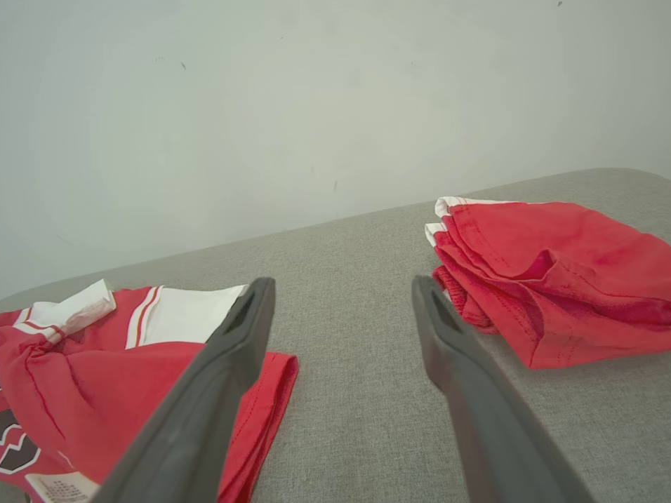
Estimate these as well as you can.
Prompt: What depth does the camera see point (303, 57) at? Roughly is fine. Say it as you would aloud.
Response: five hundred eighteen millimetres

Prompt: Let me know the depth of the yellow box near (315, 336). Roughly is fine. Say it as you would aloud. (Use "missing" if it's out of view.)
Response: missing

Prompt: i need the depth for the garment near (116, 377)
Roughly is fine. Say it as you would aloud. (Use "missing" if it's out of view.)
Response: two hundred fifty millimetres

Prompt: What depth would a depth sensor at the camera report for point (49, 325)? Roughly is fine. Say it as you would aloud.
Response: three hundred thirty-three millimetres

